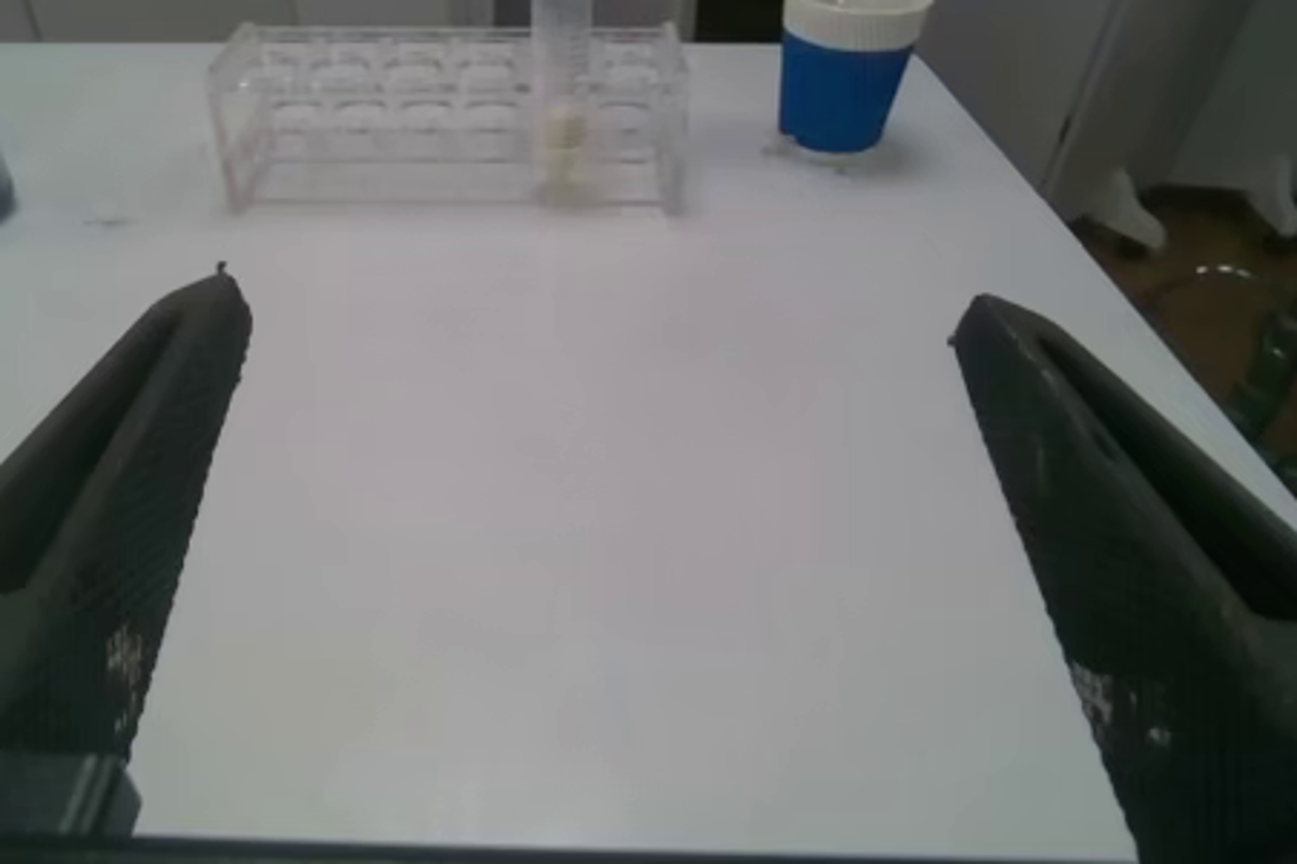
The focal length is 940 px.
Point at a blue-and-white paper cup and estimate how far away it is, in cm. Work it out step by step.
Position in the image: (853, 21)
Endpoints: (784, 58), (904, 63)
Apparent span = √((904 − 784)² + (63 − 58)²) = 120 px
Real span ≈ 6.2 cm
Depth = focal length × real span / apparent span = 940 × 6.2 / 120 = 48.6 cm
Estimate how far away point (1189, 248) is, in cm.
169.7
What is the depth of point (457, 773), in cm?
25.4
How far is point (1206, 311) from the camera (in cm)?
154.3
